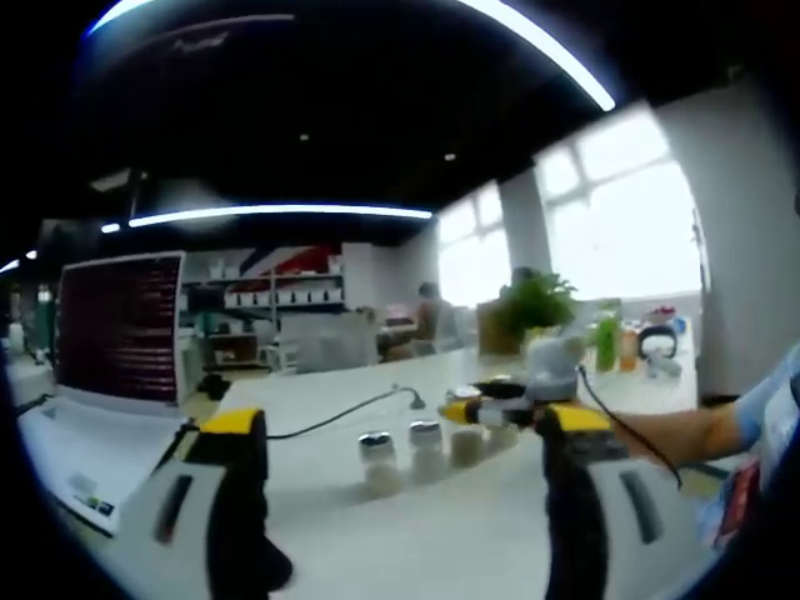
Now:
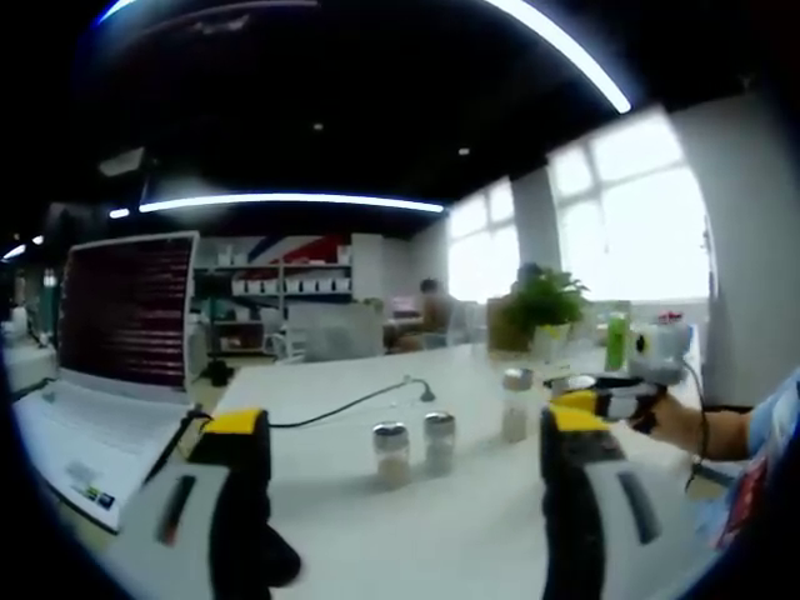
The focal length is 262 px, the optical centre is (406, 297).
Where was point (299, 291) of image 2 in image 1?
[291, 302]
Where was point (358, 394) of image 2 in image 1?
[349, 404]
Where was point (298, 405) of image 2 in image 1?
[290, 416]
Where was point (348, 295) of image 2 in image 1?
[340, 305]
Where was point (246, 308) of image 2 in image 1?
[240, 320]
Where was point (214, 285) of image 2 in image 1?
[207, 299]
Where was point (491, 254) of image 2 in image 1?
[481, 258]
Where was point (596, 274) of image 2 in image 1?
[586, 272]
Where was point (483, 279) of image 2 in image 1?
[473, 284]
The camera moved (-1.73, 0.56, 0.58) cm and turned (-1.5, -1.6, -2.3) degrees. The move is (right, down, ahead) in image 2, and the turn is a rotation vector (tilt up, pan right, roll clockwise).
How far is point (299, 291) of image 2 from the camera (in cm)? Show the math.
In image 1: (291, 302)
Lens distortion: too large to triangulate
Estimated depth ≈ 465.1 cm
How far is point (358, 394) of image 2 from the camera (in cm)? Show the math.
In image 1: (349, 404)
Lens distortion: too large to triangulate
Estimated depth ≈ 67.9 cm
